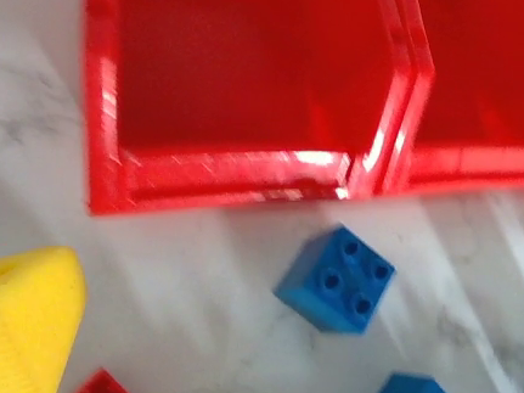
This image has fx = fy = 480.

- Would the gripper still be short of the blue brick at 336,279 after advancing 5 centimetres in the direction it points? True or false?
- true
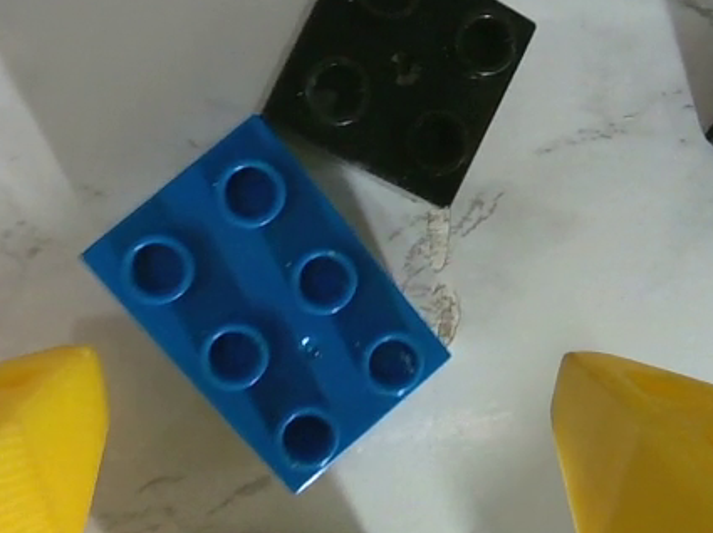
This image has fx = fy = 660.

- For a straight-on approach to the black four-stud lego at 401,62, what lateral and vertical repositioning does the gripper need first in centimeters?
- right 1.0 centimetres, up 4.0 centimetres
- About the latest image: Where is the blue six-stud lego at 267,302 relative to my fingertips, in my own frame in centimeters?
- left 0.9 centimetres, up 1.1 centimetres, forward 0.4 centimetres
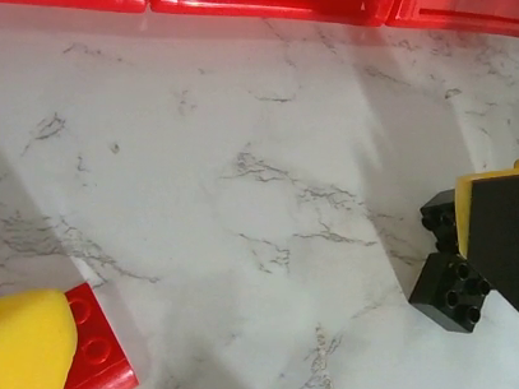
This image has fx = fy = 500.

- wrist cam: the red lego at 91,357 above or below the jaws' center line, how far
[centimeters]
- down 7.7 centimetres
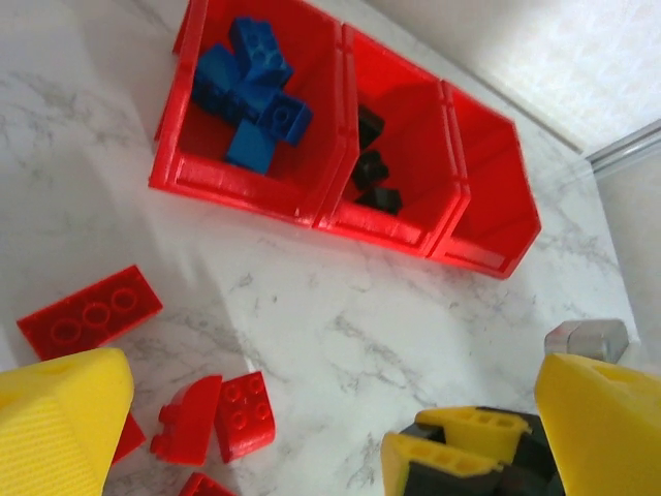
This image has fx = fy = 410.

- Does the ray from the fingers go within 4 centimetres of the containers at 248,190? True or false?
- false
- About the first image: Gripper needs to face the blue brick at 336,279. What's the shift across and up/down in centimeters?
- right 0.5 centimetres, down 7.2 centimetres
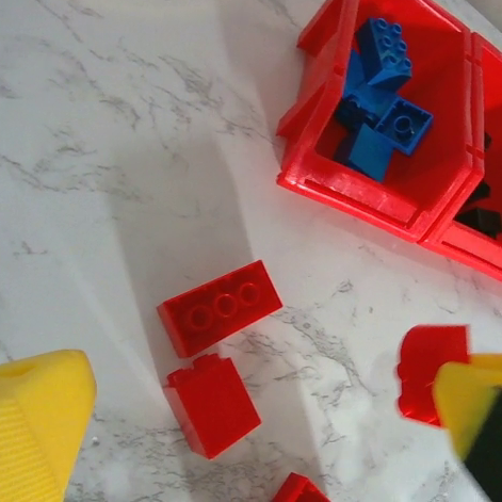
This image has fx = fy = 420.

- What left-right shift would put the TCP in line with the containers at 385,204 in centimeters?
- right 5.7 centimetres
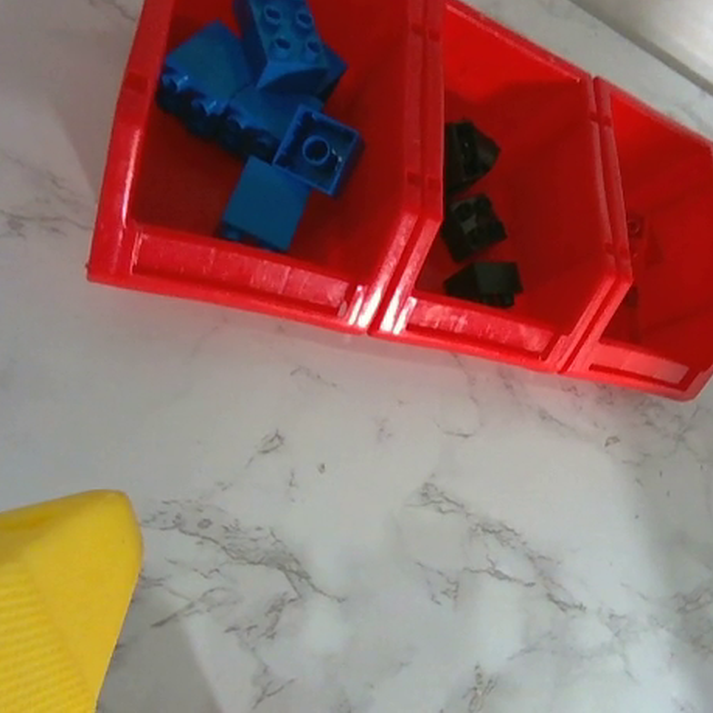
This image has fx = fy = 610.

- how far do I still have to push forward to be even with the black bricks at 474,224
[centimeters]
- 27.8 centimetres
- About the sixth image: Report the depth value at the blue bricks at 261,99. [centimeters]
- 28.8 centimetres
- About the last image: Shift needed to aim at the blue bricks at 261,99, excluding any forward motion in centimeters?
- left 8.9 centimetres, up 2.9 centimetres
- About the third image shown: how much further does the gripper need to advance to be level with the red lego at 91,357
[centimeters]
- 5.2 centimetres
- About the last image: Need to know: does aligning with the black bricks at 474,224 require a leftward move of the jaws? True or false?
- false
